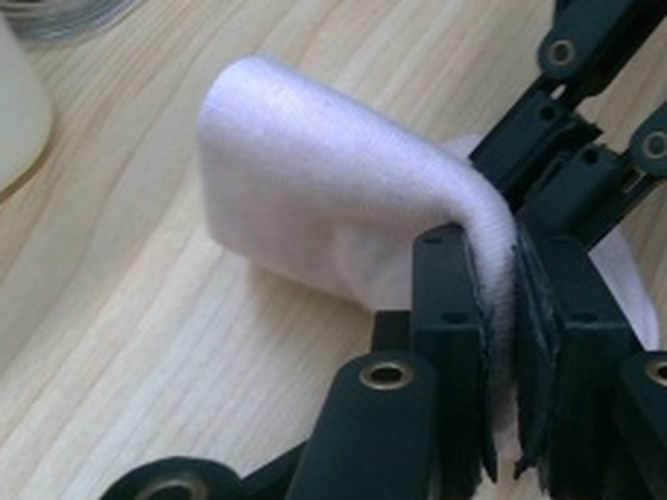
(1) For this image, is the camera closer to point (89, 358) or not, when compared with point (323, 115)? Return a boolean.
Solution: false
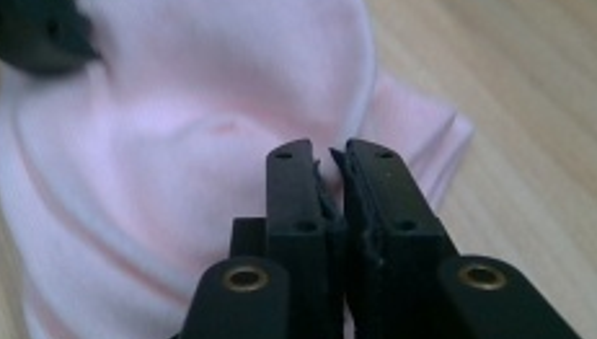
(2) For this image, is the camera closer to point (298, 285) or not, when compared with point (125, 306)? Return a boolean.
Solution: true
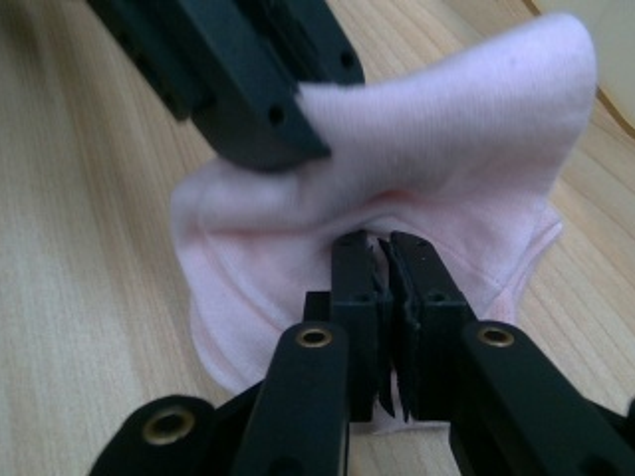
(3) For this image, is the camera closer to point (457, 352) or not, when compared with point (22, 177)? Return a boolean.
Solution: true
